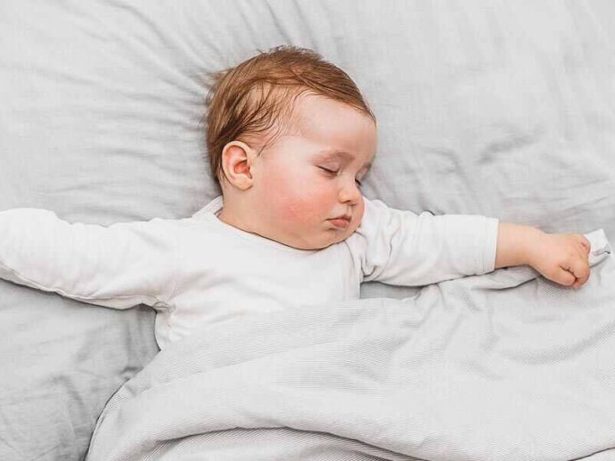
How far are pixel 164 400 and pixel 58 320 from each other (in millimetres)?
199

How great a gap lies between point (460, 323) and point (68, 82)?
2.05 ft

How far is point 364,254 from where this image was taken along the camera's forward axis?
1.34 metres

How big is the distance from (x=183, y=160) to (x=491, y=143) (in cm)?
44

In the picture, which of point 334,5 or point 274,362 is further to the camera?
point 334,5

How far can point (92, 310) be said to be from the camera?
1.24 m

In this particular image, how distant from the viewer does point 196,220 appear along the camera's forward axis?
1.30 m

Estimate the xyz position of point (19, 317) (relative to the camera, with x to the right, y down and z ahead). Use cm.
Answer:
(-37, 11, 119)

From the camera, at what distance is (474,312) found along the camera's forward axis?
129cm

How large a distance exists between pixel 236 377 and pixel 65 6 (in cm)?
58

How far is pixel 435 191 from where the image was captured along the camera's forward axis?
1.36 m

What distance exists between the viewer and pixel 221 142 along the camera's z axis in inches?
50.9

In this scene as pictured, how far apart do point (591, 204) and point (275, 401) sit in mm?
550

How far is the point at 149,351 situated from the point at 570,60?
0.73 m

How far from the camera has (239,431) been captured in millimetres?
1086

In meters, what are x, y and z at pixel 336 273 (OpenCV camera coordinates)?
(0.04, 0.06, 1.30)

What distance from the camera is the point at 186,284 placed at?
4.08 ft

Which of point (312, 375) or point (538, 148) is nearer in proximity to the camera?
point (312, 375)

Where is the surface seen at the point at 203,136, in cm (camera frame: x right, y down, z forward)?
(-15, -13, 133)

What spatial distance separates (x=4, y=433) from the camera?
1.15 m
